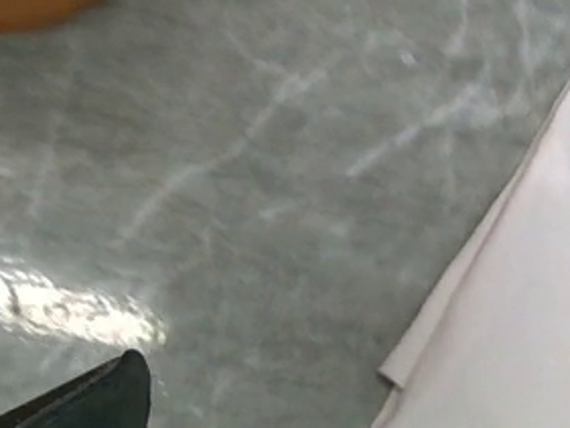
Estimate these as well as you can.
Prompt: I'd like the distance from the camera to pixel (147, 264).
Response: Somewhere near 33.0 centimeters.

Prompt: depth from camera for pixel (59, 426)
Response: Depth: 11.5 centimeters.

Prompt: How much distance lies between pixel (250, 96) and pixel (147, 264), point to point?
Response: That's roughly 8.7 centimeters.

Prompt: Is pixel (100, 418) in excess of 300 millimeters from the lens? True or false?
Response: false

